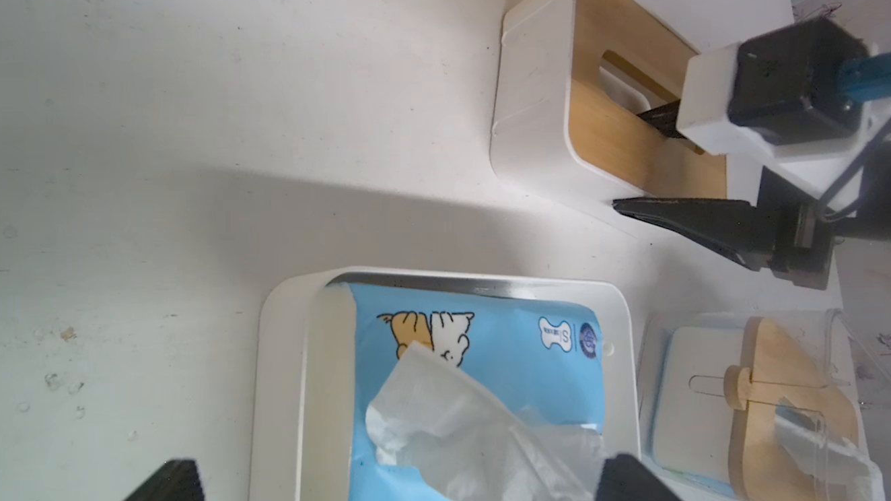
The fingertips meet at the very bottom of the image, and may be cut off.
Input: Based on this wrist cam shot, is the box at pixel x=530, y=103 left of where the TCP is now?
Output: no
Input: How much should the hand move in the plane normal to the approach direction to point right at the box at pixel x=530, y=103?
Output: 2.9 inches to the right, 1.1 inches up
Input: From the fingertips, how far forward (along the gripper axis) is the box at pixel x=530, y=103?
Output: 7.9 inches
